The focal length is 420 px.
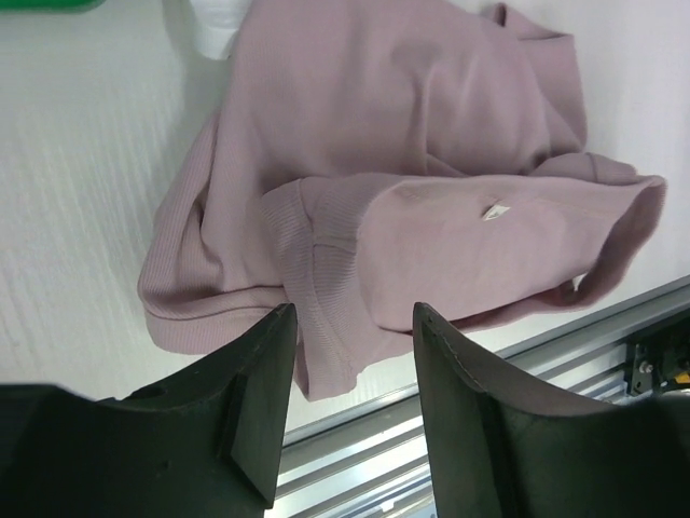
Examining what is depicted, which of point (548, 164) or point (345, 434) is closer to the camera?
point (548, 164)

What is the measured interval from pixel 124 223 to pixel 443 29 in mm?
184

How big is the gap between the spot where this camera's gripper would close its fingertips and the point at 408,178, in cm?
6.6

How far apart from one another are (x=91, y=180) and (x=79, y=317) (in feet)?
0.221

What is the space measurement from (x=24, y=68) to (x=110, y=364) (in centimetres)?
14.0

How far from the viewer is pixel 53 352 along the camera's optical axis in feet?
0.669

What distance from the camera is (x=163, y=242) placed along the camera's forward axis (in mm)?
188

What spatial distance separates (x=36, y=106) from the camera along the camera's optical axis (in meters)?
0.176

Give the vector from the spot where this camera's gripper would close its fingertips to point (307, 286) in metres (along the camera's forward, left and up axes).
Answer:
(0.043, 0.020, 0.007)

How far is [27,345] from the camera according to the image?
0.198 meters

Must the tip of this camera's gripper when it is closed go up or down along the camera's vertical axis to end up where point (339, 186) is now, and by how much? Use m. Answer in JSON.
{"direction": "up", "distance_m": 0.051}

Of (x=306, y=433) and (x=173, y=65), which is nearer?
(x=173, y=65)

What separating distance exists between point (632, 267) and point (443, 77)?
0.287 m

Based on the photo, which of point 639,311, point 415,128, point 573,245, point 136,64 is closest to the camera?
point 136,64

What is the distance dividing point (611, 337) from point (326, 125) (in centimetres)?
35.3

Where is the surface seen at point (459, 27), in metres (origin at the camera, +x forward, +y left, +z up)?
(0.213, -0.056, 0.118)

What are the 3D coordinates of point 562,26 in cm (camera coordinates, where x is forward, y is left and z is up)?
(27.5, -14.0, 15.4)

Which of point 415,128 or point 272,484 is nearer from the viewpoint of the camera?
point 272,484

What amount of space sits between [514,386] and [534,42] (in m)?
0.242

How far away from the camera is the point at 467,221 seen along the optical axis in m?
0.240

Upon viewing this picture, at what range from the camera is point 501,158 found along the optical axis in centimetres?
24.9

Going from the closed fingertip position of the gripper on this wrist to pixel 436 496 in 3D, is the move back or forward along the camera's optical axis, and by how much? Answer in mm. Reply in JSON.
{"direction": "back", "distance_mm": 41}

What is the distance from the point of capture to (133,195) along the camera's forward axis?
0.655 ft

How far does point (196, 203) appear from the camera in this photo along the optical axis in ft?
0.635

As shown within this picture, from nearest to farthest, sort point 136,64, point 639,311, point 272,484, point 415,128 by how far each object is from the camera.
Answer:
point 272,484
point 136,64
point 415,128
point 639,311

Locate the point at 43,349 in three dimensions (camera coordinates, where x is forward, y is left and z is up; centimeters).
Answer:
(20.2, 14.9, -4.3)

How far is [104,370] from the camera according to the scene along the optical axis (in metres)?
0.216
